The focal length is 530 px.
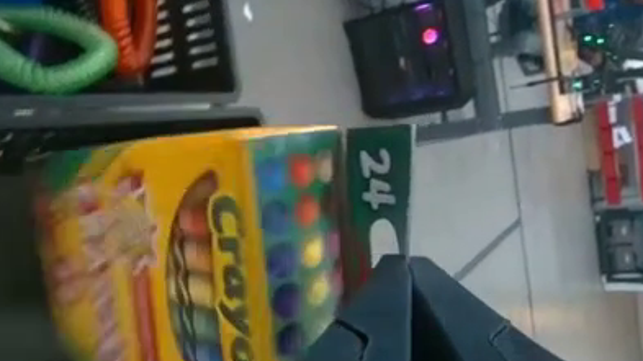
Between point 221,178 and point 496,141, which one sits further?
point 496,141

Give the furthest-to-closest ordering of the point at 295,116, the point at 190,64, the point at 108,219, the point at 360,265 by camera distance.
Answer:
the point at 295,116 → the point at 190,64 → the point at 108,219 → the point at 360,265

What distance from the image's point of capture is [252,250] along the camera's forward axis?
0.443 ft

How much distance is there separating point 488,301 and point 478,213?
59.6 centimetres

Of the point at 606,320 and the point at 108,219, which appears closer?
the point at 108,219

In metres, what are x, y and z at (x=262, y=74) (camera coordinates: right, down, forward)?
(-0.203, -0.375, 1.897)

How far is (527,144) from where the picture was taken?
456.9 cm

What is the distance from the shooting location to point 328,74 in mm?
2238

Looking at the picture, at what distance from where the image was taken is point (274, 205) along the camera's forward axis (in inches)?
5.30

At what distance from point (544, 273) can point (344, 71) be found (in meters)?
3.295

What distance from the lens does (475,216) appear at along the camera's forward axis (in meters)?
3.431

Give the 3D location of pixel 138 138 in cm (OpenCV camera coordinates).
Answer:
(-7.6, -1.8, 22.6)

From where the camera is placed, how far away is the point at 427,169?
2.911m

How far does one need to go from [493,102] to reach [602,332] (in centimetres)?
395.1

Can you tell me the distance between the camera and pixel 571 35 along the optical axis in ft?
7.877

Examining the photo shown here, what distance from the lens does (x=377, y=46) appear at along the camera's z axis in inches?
92.72

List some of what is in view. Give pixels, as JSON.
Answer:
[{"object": "yellow-and-green crayon box", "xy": [195, 273]}]

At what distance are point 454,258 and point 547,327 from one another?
210.0 centimetres
